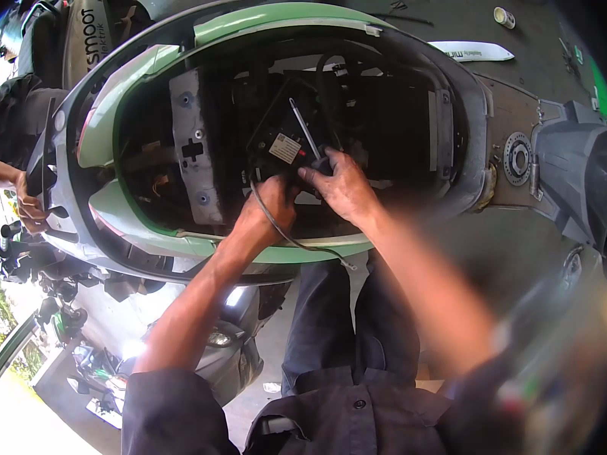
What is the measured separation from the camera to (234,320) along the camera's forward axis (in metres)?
0.873

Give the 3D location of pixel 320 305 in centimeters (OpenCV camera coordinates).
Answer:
(4.4, 19.0, 55.1)

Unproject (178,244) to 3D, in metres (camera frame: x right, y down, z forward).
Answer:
(-0.203, 0.026, 0.340)

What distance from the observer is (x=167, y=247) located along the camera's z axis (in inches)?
13.71

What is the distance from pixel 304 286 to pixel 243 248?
0.422m

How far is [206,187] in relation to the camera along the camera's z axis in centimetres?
28.3

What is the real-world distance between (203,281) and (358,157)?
0.437 m

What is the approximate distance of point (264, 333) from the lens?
169.7 centimetres

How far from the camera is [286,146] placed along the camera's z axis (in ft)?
1.088

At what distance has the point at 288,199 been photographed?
1.021ft

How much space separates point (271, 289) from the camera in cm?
120.8

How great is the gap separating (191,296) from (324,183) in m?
0.217

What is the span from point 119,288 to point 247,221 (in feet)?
2.651

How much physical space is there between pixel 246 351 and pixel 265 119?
85.0 cm

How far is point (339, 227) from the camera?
45.8 cm

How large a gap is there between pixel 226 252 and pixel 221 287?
42 millimetres

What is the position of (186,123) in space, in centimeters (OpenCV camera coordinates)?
(-14.4, -13.4, 24.5)

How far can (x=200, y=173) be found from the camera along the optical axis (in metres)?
0.276
